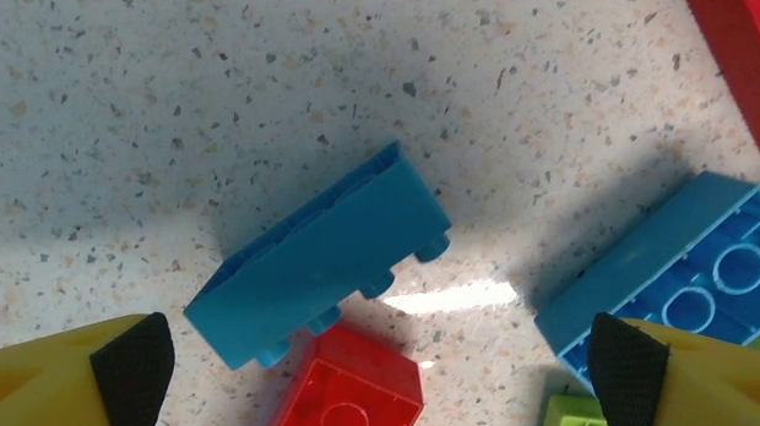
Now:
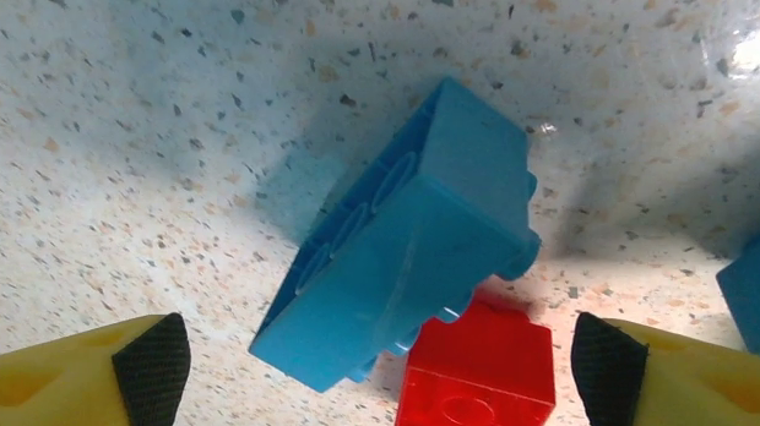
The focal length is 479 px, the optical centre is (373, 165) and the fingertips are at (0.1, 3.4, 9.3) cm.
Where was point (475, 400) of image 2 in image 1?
[361, 400]
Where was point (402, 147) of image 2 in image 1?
[363, 173]
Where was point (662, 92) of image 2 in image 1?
[517, 183]
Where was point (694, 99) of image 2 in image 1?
[532, 192]
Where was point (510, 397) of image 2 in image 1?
[391, 396]
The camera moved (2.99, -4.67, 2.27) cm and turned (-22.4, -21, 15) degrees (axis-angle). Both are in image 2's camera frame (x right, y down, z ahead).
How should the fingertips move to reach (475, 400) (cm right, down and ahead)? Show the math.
In image 1: (361, 400)
Lens distortion: small
Corrected for the turn = (361, 400) rotated by (22.4, 21, -15) degrees = (572, 178)
Disparity in y = 178 − 400 = -222 px
Pixels from centre = 178 − 165 = 13 px
Depth = (focal length × move down − pixels from centre × move ahead) / disparity = (479 × (-4.67) − 13 × 2.27) / (-222) = (-2236.93 − 29.51) / (-222) = -2266.44 / (-222) = 10.2 cm
Right of the camera = (x − centre x) × depth / focal length = (475 − 373) × 10.2 / 479 = 2.2 cm
Down from the camera = (y − centre y) × depth / focal length = (400 − 165) × 10.2 / 479 = 5.0 cm
Offset = (right, down, depth) − fingertips = (2.2, 5.0, 10.2) − (0.1, 3.4, 9.3) = (2.1, 1.6, 0.9) cm
Between the fingers? no
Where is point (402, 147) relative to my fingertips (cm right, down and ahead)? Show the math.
In image 1: (363, 173)
Lens distortion: small
Corrected for the turn = (363, 173) rotated by (22.4, 21, -15) degrees = (527, -52)
Disparity in y = -52 − 147 = -199 px
Pixels from centre = -52 − 165 = -217 px
Depth = (focal length × move down − pixels from centre × move ahead) / disparity = (479 × (-4.67) − (-217) × 2.27) / (-199) = (-2236.93 − (-492.59)) / (-199) = -1744.34 / (-199) = 8.8 cm
Right of the camera = (x − centre x) × depth / focal length = (402 − 373) × 8.8 / 479 = 0.5 cm
Down from the camera = (y − centre y) × depth / focal length = (147 − 165) × 8.8 / 479 = -0.3 cm
Offset = (right, down, depth) − fingertips = (0.5, -0.3, 8.8) − (0.1, 3.4, 9.3) = (0.4, -3.7, -0.5) cm
Between the fingers? no
